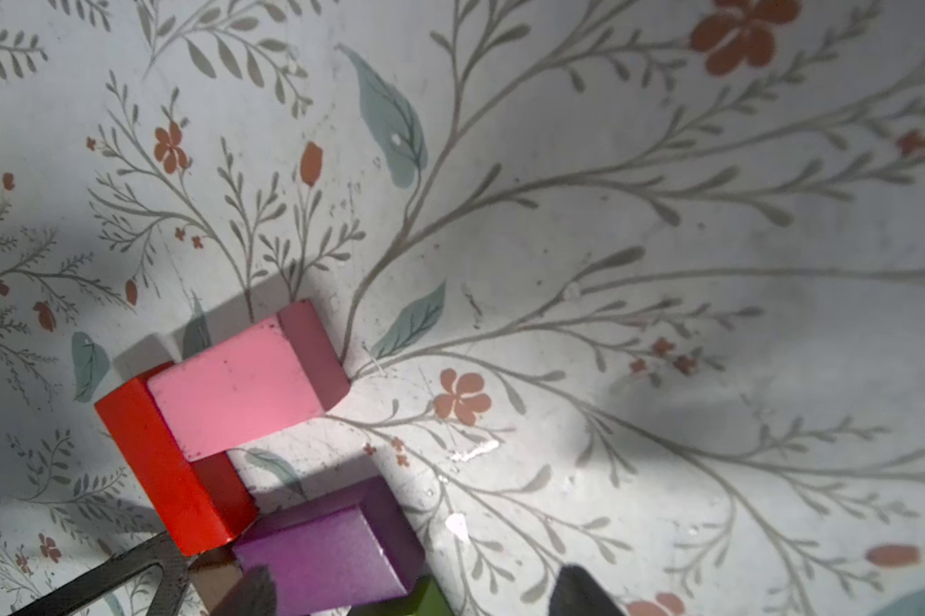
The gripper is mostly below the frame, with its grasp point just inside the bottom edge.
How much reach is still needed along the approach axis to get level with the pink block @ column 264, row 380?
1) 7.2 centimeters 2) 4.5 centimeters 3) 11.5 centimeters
2) 4.5 centimeters

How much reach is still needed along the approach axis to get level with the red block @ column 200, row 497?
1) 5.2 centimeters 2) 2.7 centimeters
1) 5.2 centimeters

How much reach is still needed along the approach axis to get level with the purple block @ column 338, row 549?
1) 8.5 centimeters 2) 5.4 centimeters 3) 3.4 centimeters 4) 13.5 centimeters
3) 3.4 centimeters

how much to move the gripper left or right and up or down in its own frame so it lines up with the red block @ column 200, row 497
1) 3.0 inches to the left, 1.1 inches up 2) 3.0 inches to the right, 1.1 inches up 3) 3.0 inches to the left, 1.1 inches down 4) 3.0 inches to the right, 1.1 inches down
3) 3.0 inches to the left, 1.1 inches down

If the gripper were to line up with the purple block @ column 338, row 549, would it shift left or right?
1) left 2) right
1) left

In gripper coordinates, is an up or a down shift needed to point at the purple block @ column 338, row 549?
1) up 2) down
2) down

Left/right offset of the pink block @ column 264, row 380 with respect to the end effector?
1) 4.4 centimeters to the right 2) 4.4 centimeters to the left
2) 4.4 centimeters to the left

